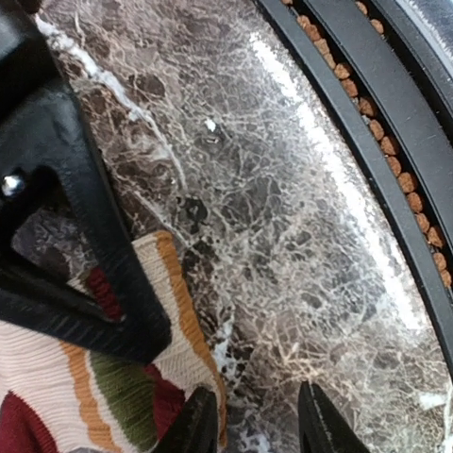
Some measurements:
**Question:** If the bundled striped sock located at [37, 394] were stacked directly on top of the black edge rail located at [362, 143], which way would the bundled striped sock located at [37, 394] have to shift sideways in the image: left or right?
**Answer:** right

**Question:** Sliding a ruler held flat across the picture from its bottom edge upward, which of the bundled striped sock located at [37, 394] or the black edge rail located at [362, 143] does the ruler reach first?
**Answer:** the bundled striped sock

**Question:** Rotate the picture so its left edge becomes the top. Is the bundled striped sock located at [37, 394] now above or below the black edge rail located at [362, 143]?
**Answer:** above

